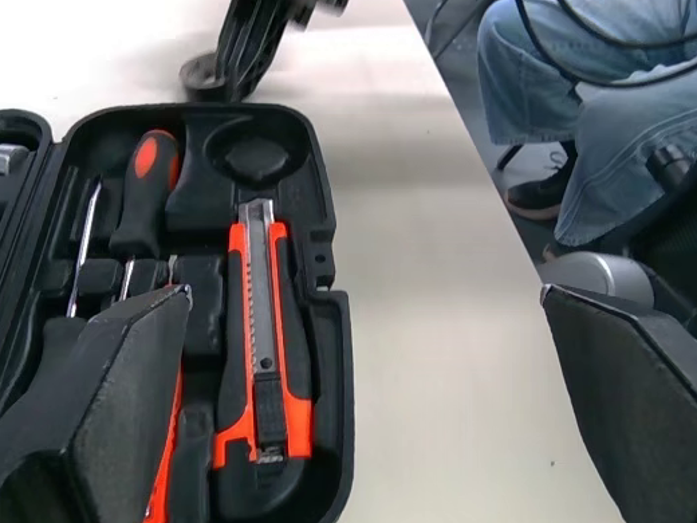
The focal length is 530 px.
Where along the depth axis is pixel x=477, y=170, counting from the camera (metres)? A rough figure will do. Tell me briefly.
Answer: Pixel x=477, y=170 sits 0.32 metres from the camera.
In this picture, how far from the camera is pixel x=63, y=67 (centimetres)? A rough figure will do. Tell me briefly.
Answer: Pixel x=63, y=67 lies at roughly 34 centimetres from the camera.
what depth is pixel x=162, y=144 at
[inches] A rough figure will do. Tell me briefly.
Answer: From the viewpoint of this photo, pixel x=162, y=144 is 11 inches away.
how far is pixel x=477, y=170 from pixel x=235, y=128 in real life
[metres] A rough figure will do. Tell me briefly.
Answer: The estimated distance from pixel x=477, y=170 to pixel x=235, y=128 is 0.15 metres.
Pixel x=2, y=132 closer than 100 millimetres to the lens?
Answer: No.
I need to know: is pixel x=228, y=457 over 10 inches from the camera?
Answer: No.
